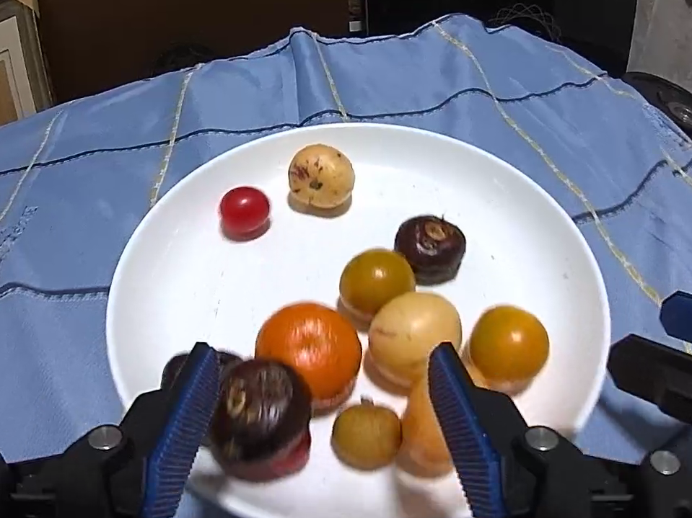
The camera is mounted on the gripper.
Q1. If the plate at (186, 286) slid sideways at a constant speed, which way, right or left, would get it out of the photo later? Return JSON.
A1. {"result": "right"}

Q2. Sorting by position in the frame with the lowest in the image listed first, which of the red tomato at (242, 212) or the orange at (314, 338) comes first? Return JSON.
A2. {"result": "the orange"}

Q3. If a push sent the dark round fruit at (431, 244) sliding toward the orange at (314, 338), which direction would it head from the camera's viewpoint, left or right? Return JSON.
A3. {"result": "left"}

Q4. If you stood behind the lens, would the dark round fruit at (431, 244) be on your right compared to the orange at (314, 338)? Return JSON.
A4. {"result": "yes"}

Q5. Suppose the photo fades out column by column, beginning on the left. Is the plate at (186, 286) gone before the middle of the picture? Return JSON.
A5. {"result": "yes"}

